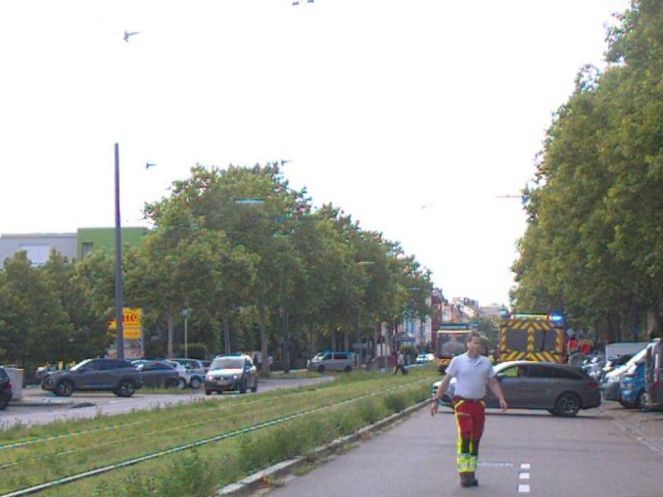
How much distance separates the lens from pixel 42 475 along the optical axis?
19.5 metres

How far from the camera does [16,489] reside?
18.1 meters

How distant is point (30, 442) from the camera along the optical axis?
2697cm

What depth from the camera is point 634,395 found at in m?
46.7

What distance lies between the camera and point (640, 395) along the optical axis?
46397mm

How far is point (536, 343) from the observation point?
54016mm

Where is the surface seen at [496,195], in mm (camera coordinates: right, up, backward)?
(7572, 2307, -72991)

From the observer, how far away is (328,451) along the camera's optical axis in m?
22.0

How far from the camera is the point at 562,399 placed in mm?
43232

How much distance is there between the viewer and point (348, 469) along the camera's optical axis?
20689 millimetres
